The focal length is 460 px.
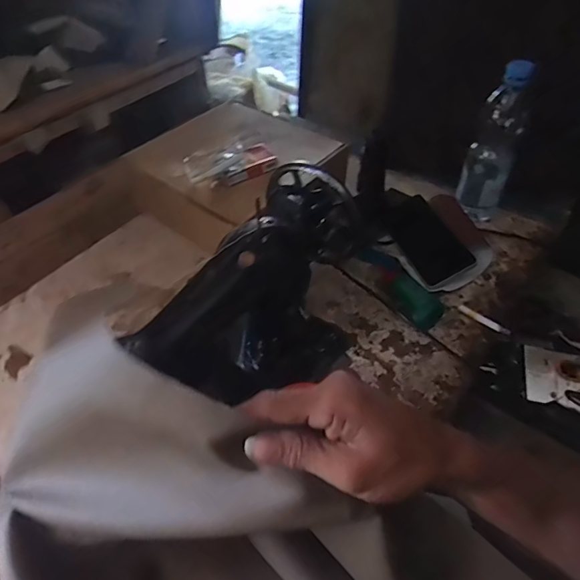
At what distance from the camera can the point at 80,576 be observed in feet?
1.26

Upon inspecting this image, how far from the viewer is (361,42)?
0.84 m

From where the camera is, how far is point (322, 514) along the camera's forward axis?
0.974 ft

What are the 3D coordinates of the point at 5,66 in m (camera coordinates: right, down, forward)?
(-0.444, -0.348, 0.717)

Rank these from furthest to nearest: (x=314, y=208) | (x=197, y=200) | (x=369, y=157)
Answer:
(x=369, y=157), (x=197, y=200), (x=314, y=208)

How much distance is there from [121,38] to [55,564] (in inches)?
34.05

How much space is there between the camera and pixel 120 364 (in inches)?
11.34

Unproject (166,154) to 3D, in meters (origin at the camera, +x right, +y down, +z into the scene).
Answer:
(-0.201, -0.220, 0.746)

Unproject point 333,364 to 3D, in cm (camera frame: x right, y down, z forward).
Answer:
(5.5, 9.5, 59.0)

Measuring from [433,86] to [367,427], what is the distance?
60.4 cm

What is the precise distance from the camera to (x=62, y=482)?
364mm

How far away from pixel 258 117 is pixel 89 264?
38.4 centimetres

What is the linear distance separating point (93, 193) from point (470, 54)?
26.05 inches

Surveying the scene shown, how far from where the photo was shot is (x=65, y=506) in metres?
0.36

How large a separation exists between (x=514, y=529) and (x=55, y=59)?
3.042 feet

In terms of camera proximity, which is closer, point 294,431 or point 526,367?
point 294,431

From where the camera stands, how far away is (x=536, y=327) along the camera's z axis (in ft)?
2.32

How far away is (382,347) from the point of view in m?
0.59

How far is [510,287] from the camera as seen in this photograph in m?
0.71

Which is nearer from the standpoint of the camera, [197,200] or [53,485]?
[53,485]

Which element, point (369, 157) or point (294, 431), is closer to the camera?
point (294, 431)

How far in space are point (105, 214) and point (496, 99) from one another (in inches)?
27.01

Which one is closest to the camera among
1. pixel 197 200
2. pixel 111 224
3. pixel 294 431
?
pixel 294 431
